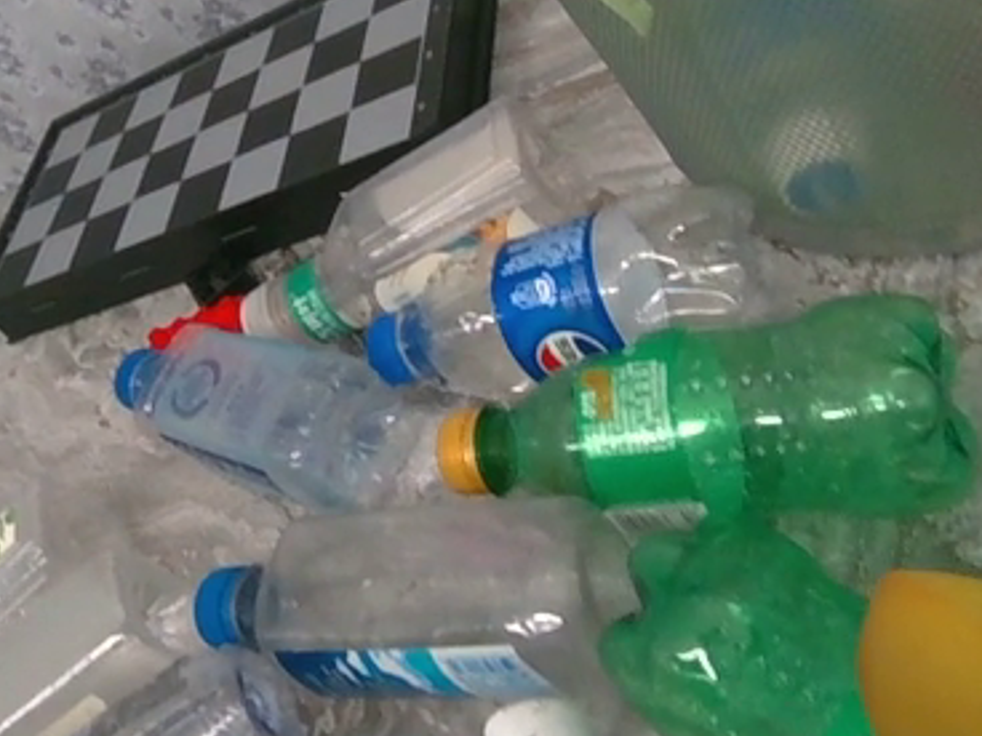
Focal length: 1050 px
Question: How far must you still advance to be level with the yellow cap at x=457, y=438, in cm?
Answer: 22.5 centimeters ahead.

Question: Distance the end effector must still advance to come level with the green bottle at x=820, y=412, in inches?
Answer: Close to 6.3 inches.

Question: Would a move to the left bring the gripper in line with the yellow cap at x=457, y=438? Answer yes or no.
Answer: No

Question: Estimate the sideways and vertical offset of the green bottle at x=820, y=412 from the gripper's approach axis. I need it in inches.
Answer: The alignment correction needed for the green bottle at x=820, y=412 in the end effector's frame is 5.0 inches right and 3.5 inches down.

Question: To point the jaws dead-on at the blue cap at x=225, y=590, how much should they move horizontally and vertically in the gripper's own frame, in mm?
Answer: The sideways and vertical offset from the gripper's axis to the blue cap at x=225, y=590 is 42 millimeters left and 206 millimeters down.

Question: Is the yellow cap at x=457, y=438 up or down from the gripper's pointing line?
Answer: To aim directly at the yellow cap at x=457, y=438, the end effector must shift, in its own frame, down.

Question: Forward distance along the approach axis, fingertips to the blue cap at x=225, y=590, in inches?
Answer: 8.6 inches.

